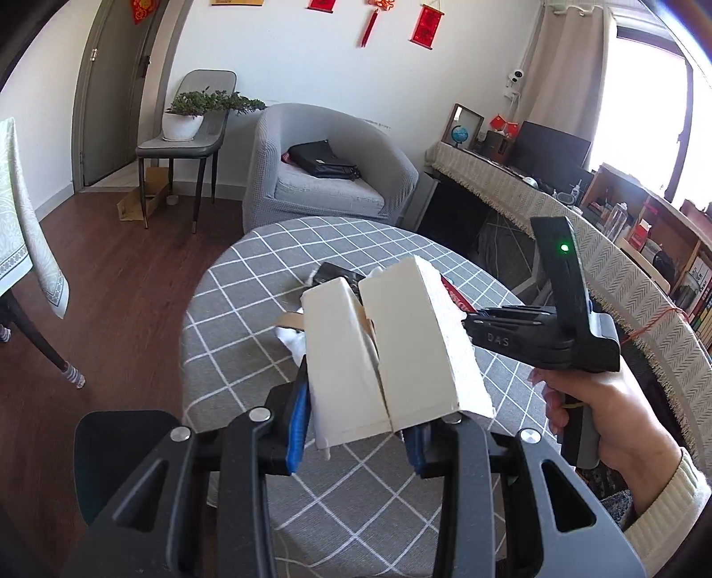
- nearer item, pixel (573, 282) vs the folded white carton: the folded white carton
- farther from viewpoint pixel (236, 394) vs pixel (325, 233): pixel (325, 233)
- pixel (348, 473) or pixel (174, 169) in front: pixel (348, 473)
